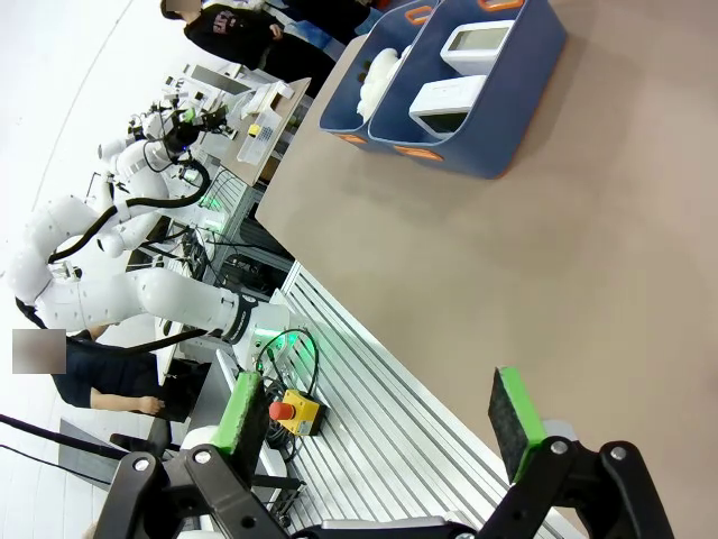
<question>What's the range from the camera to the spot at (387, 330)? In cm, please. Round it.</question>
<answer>52 cm.</answer>
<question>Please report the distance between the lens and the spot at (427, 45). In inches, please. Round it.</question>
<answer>21 in.</answer>
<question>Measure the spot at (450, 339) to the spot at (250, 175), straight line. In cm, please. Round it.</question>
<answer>153 cm.</answer>
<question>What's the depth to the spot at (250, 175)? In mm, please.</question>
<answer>1746 mm.</answer>
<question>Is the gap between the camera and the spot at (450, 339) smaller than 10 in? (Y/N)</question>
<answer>N.</answer>
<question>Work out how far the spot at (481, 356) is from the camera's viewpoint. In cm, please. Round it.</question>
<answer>39 cm.</answer>
